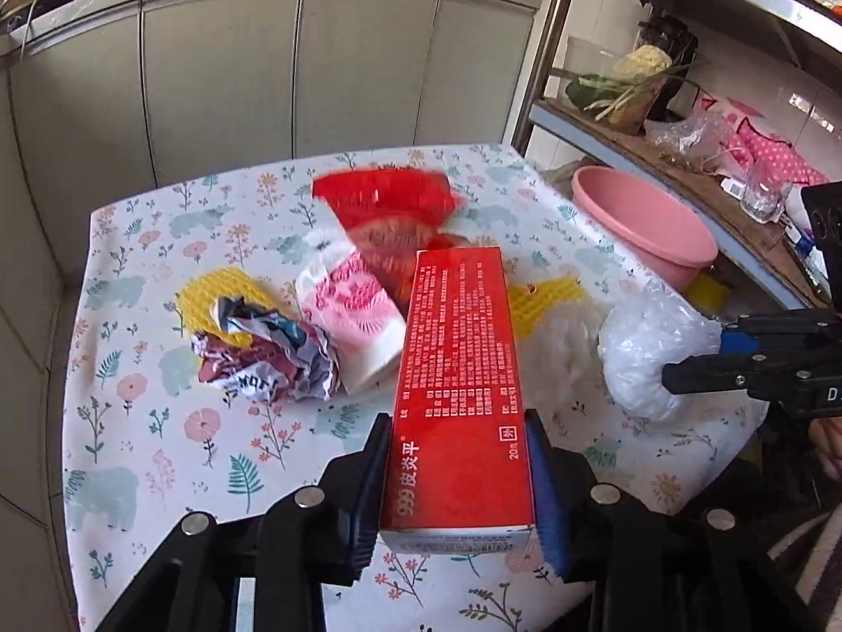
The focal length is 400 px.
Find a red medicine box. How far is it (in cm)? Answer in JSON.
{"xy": [456, 491], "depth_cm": 9.9}
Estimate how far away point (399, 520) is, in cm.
9.4
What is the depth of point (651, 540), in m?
0.062
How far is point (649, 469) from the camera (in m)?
0.205
